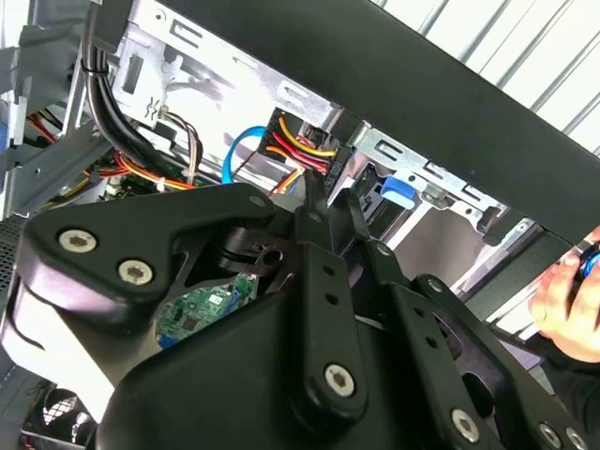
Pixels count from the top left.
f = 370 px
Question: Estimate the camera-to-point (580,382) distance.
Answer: roughly 57.3 cm

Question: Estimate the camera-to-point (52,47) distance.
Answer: roughly 24.6 cm

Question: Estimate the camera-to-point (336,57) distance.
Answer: roughly 13.4 cm

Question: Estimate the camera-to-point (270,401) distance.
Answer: roughly 6.3 cm

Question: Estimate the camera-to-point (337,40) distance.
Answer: roughly 13.1 cm

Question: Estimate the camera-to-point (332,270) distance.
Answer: roughly 9.5 cm

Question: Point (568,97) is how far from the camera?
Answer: roughly 30.2 cm

